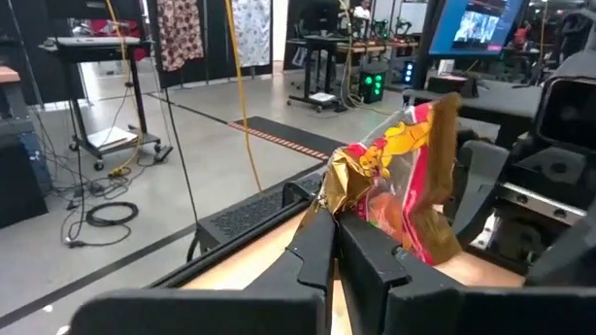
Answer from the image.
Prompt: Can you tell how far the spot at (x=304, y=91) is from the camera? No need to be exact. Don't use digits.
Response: five hundred seven centimetres

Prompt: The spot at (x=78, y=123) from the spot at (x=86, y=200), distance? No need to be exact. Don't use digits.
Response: eighty-four centimetres

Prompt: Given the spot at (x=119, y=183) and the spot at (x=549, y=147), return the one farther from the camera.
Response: the spot at (x=119, y=183)

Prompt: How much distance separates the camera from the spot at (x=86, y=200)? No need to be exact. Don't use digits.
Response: two hundred twenty-five centimetres

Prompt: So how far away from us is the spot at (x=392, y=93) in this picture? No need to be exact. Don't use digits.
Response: five hundred seventy centimetres

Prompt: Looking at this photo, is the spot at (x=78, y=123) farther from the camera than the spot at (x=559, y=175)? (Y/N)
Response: Y

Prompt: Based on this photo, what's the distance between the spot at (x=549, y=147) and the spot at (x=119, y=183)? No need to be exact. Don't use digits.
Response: two hundred eighty centimetres

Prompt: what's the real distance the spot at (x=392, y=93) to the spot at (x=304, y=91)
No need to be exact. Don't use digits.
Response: one hundred seventy-four centimetres

